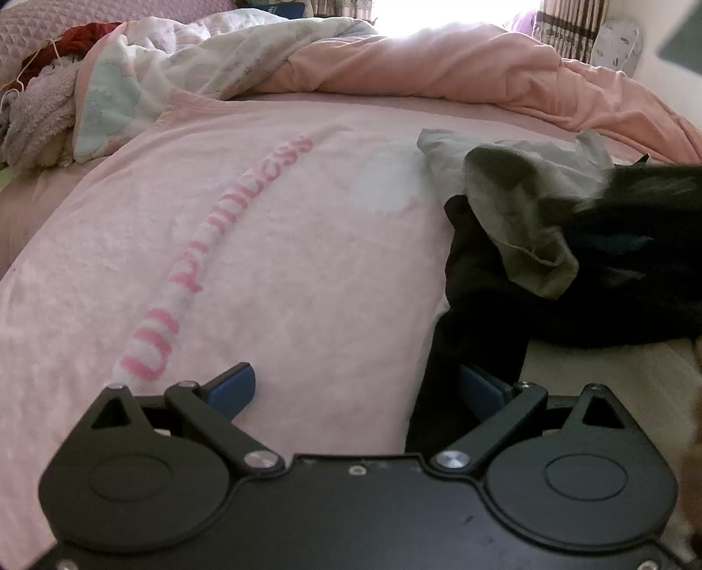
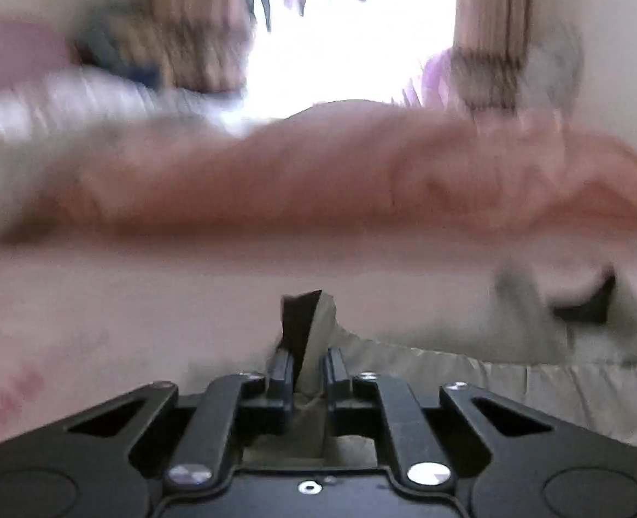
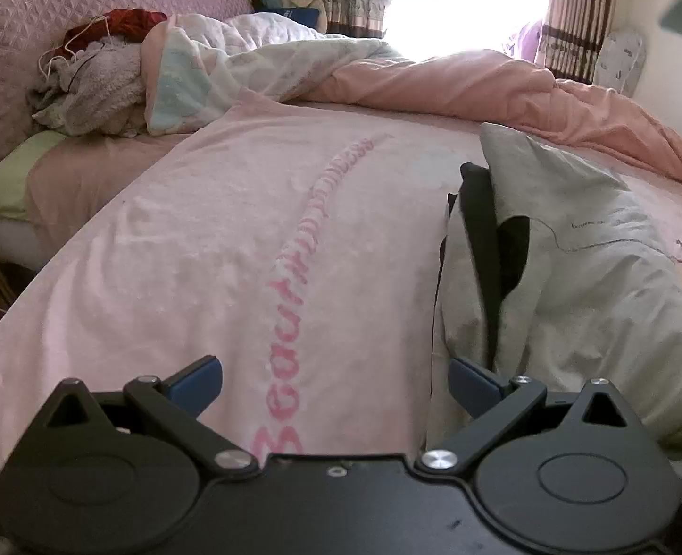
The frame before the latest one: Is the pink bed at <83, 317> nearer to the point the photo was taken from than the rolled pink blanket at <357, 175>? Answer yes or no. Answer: Yes
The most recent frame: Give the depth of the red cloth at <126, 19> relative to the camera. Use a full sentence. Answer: The red cloth at <126, 19> has a depth from the camera of 65.1 centimeters.
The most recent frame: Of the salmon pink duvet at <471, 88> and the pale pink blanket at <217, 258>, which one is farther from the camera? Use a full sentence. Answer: Between the salmon pink duvet at <471, 88> and the pale pink blanket at <217, 258>, the one that lies farther from the camera is the salmon pink duvet.
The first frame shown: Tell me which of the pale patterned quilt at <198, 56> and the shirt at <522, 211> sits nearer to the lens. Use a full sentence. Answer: The pale patterned quilt at <198, 56> and the shirt at <522, 211> differ in depth, and the closer of them is the shirt.
